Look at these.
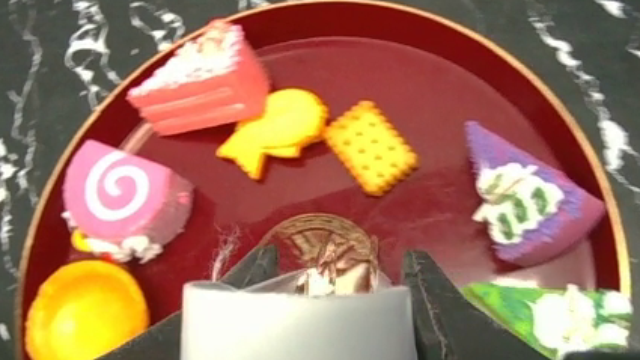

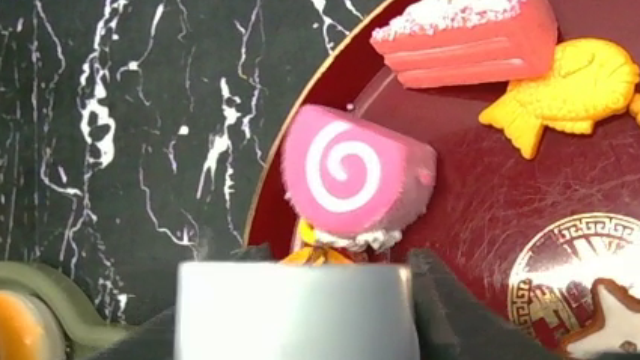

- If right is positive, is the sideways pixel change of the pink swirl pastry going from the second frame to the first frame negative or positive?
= negative
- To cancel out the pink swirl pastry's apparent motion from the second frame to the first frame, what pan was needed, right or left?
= left
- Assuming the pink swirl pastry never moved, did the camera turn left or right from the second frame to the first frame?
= right
